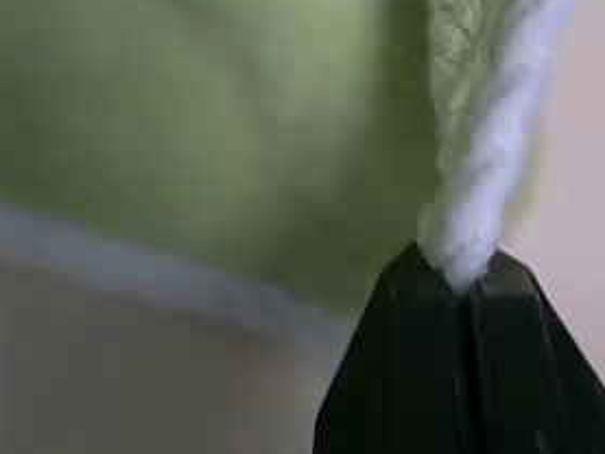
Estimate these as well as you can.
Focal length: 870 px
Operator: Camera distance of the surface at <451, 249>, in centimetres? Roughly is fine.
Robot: 10 centimetres.
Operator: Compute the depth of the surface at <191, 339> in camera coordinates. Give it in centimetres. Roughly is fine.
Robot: 17 centimetres.
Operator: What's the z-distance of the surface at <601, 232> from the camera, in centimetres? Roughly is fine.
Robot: 18 centimetres.
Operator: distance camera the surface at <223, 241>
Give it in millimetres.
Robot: 169 millimetres.
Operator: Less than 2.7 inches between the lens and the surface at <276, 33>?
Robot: No.
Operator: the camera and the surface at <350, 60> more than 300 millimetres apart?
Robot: No.
